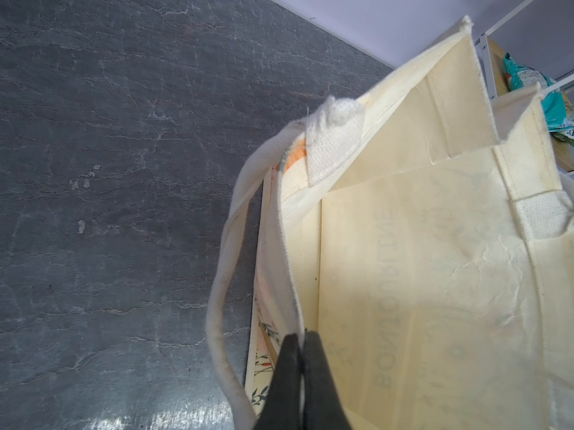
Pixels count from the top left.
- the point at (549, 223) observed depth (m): 0.192
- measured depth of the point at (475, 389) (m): 0.221
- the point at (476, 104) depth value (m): 0.135
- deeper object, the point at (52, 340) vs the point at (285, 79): point at (285, 79)
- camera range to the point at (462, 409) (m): 0.220
